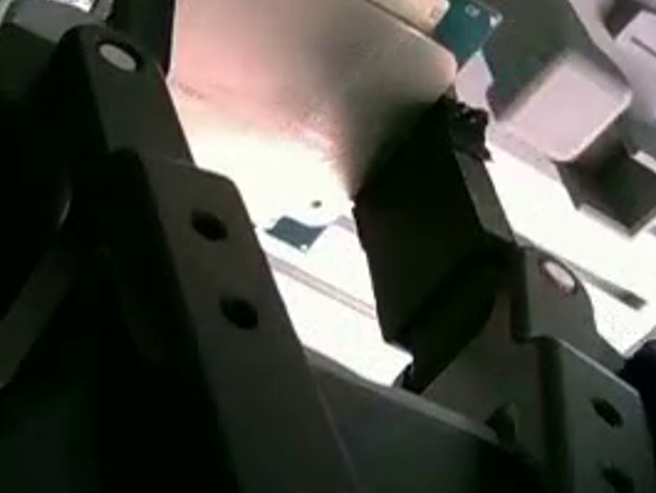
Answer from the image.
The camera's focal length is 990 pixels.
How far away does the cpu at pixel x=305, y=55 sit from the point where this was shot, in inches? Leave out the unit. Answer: 5.6
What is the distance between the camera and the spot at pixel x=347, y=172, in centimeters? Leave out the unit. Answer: 15.4
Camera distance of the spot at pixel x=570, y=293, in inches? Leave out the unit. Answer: 4.8
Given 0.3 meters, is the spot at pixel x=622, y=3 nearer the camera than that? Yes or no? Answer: no
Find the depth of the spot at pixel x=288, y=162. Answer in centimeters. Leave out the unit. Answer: 15.2
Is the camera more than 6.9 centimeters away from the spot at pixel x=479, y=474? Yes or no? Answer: yes
